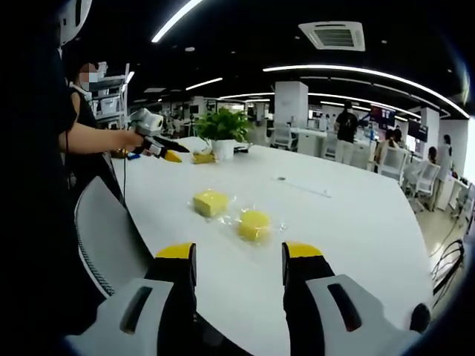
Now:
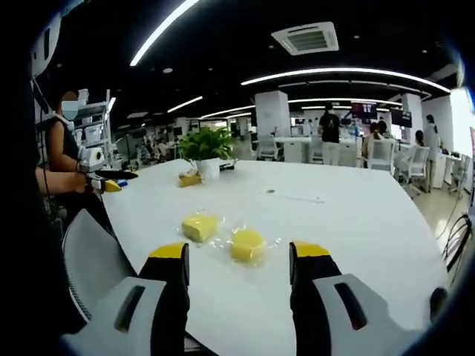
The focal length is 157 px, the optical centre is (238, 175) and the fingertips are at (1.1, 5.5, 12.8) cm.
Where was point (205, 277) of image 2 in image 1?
[212, 254]
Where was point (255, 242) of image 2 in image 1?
[262, 223]
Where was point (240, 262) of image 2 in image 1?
[247, 240]
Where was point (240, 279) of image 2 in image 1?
[245, 257]
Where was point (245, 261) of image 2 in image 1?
[251, 239]
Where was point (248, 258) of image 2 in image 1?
[254, 237]
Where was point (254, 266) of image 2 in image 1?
[259, 245]
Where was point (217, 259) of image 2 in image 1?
[225, 235]
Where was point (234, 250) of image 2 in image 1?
[242, 228]
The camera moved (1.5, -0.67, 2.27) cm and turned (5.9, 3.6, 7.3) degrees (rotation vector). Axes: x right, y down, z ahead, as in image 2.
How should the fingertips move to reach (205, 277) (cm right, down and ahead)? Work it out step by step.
Same point in image 1: (212, 254)
Lens distortion: too large to triangulate
Estimated depth: about 27.5 cm
Right of the camera: about -6.8 cm
Down from the camera: about 21.7 cm
Offset = (right, down, depth) - fingertips = (-6.8, 21.7, 27.5) - (1.1, 5.5, 12.8) = (-7.9, 16.2, 14.7) cm
Between the fingers? no
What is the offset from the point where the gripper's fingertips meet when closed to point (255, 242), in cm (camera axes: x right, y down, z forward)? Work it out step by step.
Same point in image 1: (262, 223)
Lens distortion: small
Without the rotation = (262, 223) rotated by (-5.9, -3.6, -7.3) degrees = (260, 238)
Parallax in x = 260 - 255 = 5 px, too small to triangulate
Estimated depth: about 32.6 cm
Right of the camera: about 3.8 cm
Down from the camera: about 14.9 cm
Offset = (right, down, depth) - fingertips = (3.8, 14.9, 32.6) - (1.1, 5.5, 12.8) = (2.7, 9.4, 19.8) cm
Between the fingers? no
